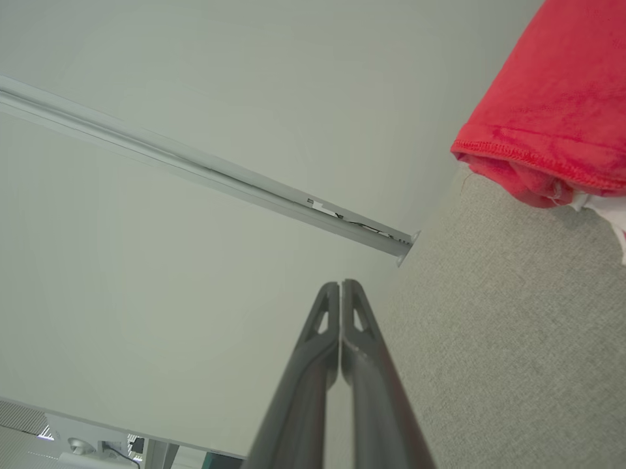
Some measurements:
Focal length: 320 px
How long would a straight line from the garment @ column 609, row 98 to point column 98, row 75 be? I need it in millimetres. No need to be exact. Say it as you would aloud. seven hundred ninety millimetres
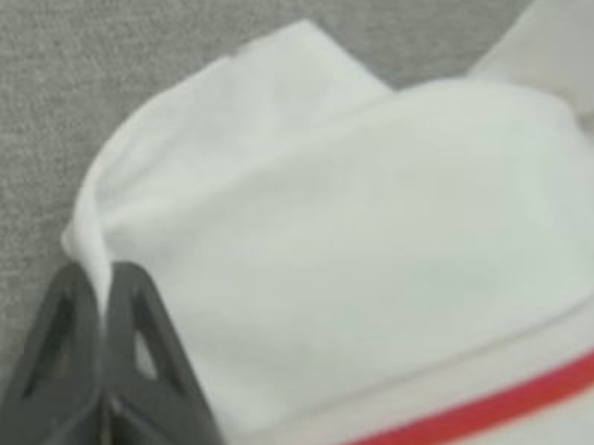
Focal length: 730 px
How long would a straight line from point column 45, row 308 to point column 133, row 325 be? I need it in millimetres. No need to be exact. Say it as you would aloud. twelve millimetres
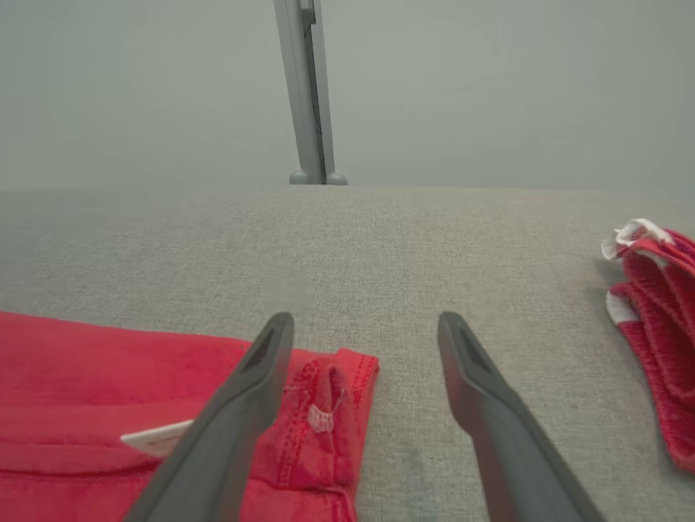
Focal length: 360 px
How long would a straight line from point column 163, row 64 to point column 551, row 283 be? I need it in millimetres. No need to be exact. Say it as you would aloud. six hundred eighty-three millimetres
